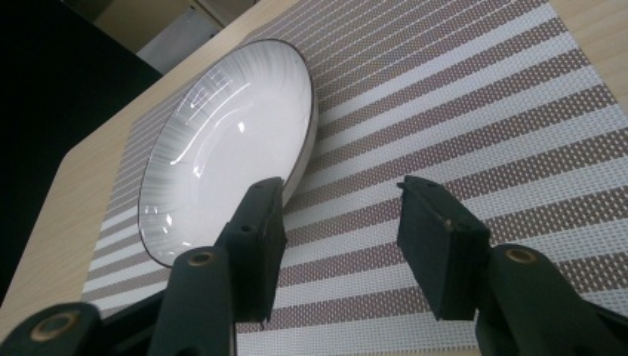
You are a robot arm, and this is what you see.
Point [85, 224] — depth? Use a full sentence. The estimated depth of point [85, 224] from the camera is 41.1 cm.
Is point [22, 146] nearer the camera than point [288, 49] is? Nope
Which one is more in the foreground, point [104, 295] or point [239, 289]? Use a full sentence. Between point [104, 295] and point [239, 289], the one closer to the camera is point [239, 289].
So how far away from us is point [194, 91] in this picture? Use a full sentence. Measured from the camera, point [194, 91] is 29.3 cm away.
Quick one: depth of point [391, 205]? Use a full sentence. The range from the camera to point [391, 205] is 17.1 cm.
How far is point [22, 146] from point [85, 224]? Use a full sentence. Taking depth into account, point [22, 146] and point [85, 224] are 115.2 cm apart.
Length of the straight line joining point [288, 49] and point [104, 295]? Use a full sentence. From point [288, 49] to point [104, 295] it is 28.8 cm.
